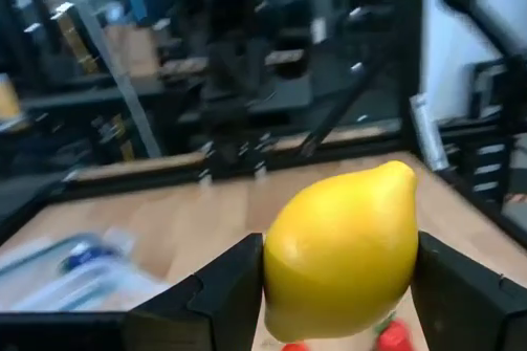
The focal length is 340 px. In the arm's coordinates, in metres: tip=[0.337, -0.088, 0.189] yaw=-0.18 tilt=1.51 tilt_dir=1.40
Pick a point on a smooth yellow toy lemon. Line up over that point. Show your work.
Smooth yellow toy lemon: pixel (343, 251)
Going straight down, the gripper lands at: (338, 251)
Offset right in the picture ≈ 0.001 m
Offset up in the picture ≈ -0.022 m
Picture right, in the arm's axes = (cos(yaw), sin(yaw)) = (cos(-0.18), sin(-0.18)) = (0.984, -0.179)
Picture up, in the arm's axes = (-sin(yaw), cos(yaw)) = (0.179, 0.984)
Move = offset right × picture right + offset up × picture up = 0.001 × (0.984, -0.179) + (-0.022) × (0.179, 0.984) = (-0.003, -0.022) m
Target = tip + move = (0.337, -0.088) + (-0.003, -0.022) = (0.334, -0.110) m
Length of the move = √((-0.003)² + (-0.022)²) = 0.022 m
Lined up before the move (within 0.02 m)? 0.022 ≥ 0.02, so no
